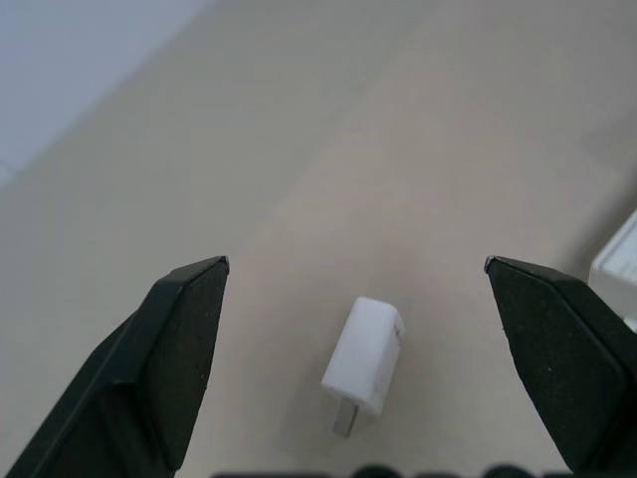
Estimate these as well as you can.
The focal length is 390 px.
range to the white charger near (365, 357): 17.3 cm
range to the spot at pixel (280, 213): 28.5 cm
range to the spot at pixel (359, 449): 18.0 cm
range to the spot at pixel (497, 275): 9.8 cm
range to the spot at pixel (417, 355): 18.9 cm
